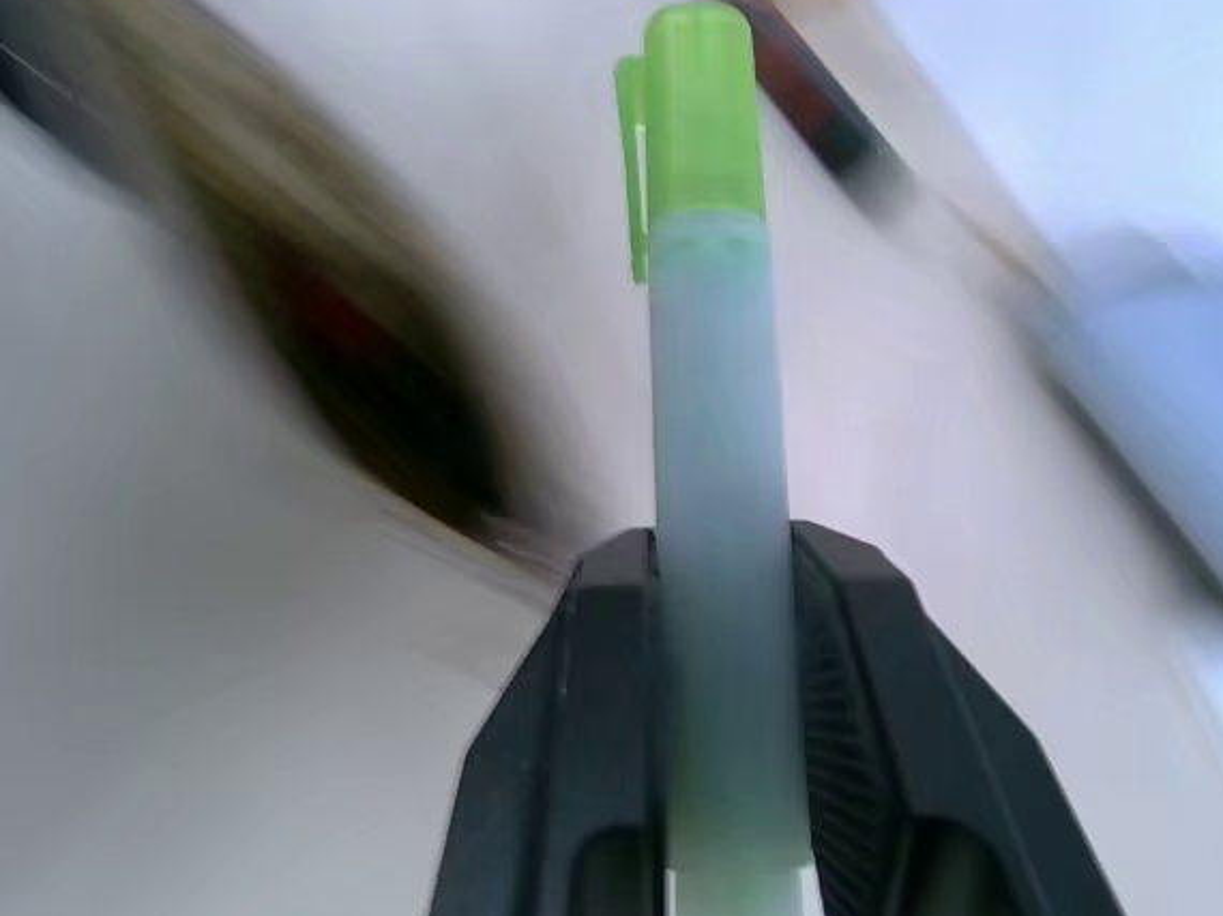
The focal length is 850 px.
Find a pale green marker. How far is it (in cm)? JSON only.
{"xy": [689, 95], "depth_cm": 10.6}
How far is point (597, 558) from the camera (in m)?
0.087
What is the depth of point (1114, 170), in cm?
56.5
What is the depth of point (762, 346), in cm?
9.8
